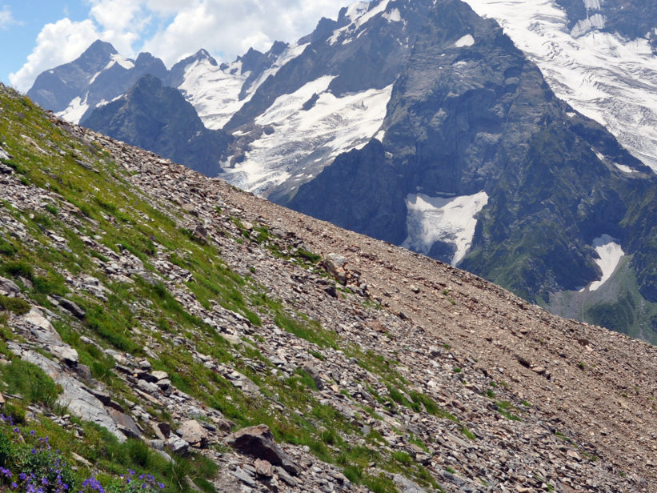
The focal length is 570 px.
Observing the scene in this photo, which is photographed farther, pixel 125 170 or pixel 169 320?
pixel 125 170

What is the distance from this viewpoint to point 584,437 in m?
34.2

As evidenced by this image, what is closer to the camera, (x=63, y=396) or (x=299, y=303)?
(x=63, y=396)

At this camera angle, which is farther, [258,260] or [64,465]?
[258,260]

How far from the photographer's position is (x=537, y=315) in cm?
5540

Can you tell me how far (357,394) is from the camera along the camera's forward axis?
24867mm

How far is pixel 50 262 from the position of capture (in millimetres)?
19021

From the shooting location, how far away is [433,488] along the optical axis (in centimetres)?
2111

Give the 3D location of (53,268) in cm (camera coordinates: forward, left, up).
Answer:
(1873, 941, -76)

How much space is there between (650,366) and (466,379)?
3042 cm

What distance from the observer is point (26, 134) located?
3164 cm

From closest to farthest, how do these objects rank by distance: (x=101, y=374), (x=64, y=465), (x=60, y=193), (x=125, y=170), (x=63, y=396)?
(x=64, y=465) < (x=63, y=396) < (x=101, y=374) < (x=60, y=193) < (x=125, y=170)

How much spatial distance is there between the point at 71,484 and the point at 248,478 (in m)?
6.13

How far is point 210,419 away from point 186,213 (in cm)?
2262

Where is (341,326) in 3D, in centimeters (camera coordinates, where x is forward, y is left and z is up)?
(3225, -64, -440)

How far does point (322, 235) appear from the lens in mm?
50769

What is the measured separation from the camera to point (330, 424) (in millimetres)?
21425

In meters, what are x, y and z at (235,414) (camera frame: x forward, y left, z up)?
(17.67, 2.89, -5.15)

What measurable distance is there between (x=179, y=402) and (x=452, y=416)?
16.1 meters

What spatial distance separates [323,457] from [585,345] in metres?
40.8

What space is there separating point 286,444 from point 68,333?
745cm

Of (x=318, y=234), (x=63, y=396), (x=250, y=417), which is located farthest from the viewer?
(x=318, y=234)

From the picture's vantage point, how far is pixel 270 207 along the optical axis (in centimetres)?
5420
